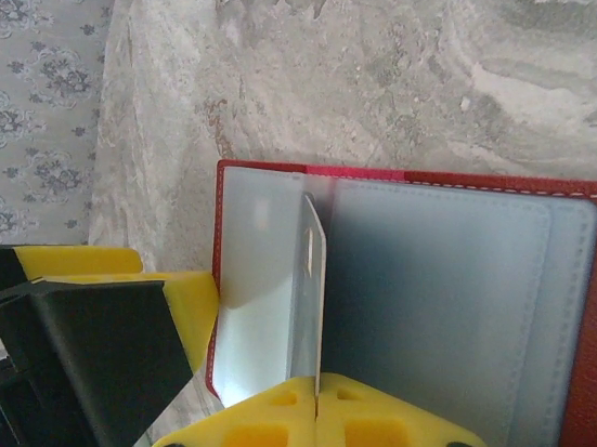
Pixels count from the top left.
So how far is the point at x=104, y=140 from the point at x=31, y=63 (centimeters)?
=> 13.3 cm.
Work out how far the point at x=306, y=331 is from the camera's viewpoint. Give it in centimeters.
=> 12.7 cm.
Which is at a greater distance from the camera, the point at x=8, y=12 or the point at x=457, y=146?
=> The point at x=8, y=12.
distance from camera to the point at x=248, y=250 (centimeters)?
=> 16.1 cm.
